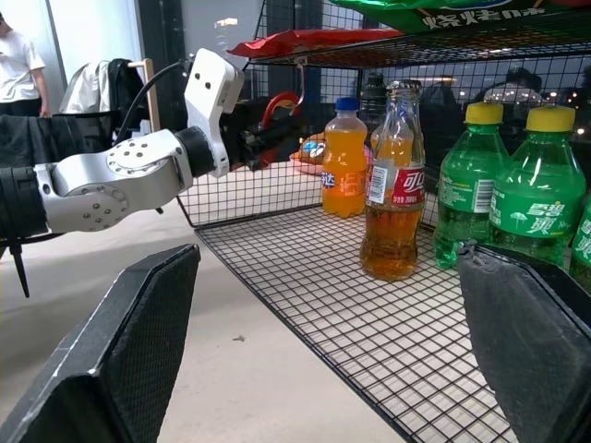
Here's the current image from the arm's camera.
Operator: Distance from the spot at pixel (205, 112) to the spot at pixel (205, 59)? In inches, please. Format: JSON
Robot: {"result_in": 1.8}
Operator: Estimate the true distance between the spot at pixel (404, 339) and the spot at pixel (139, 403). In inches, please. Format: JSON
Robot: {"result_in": 9.3}
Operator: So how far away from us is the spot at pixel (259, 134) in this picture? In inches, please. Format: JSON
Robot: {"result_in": 14.0}
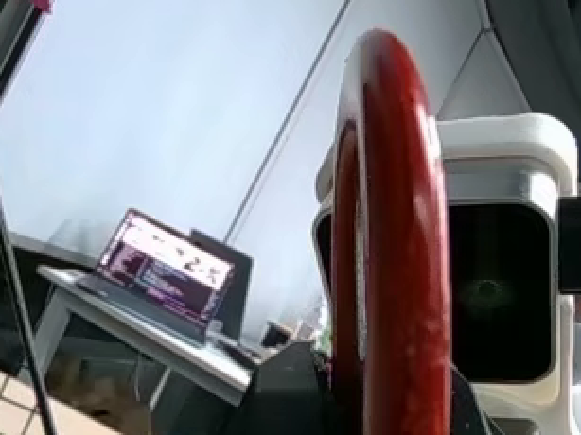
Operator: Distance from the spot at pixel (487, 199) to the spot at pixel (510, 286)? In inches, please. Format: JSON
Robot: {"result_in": 0.7}
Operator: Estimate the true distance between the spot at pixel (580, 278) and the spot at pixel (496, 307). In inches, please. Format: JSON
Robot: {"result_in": 0.6}
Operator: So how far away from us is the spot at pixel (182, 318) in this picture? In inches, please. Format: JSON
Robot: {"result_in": 55.7}
